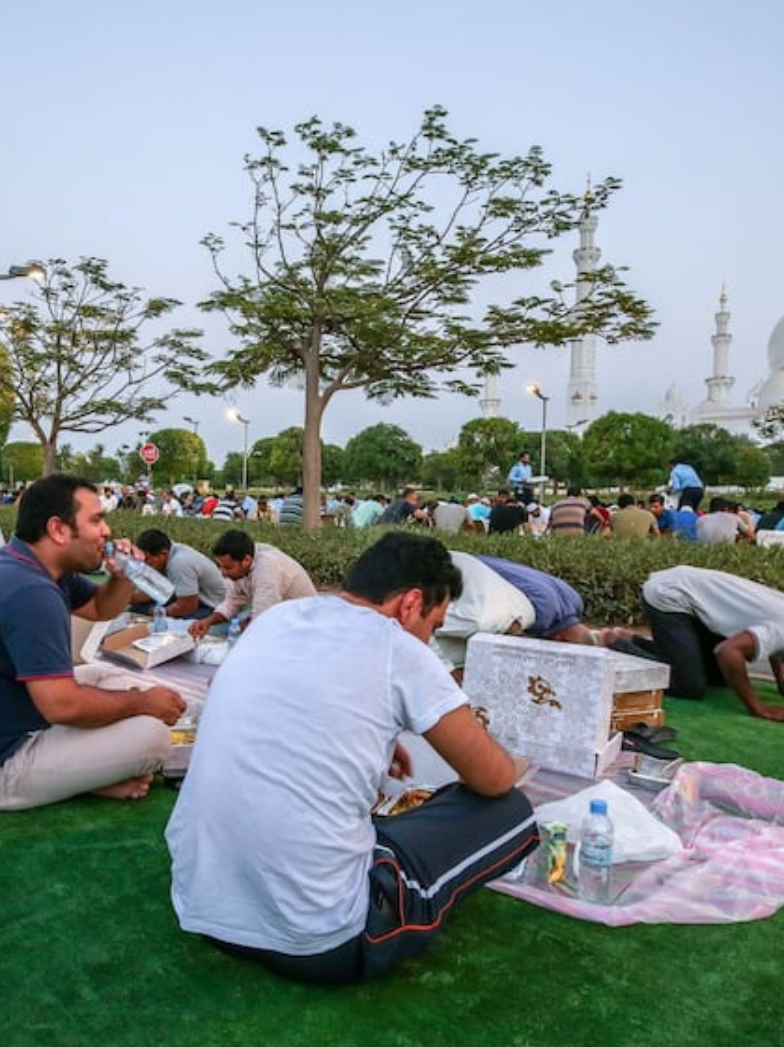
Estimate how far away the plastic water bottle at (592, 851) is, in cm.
306.8
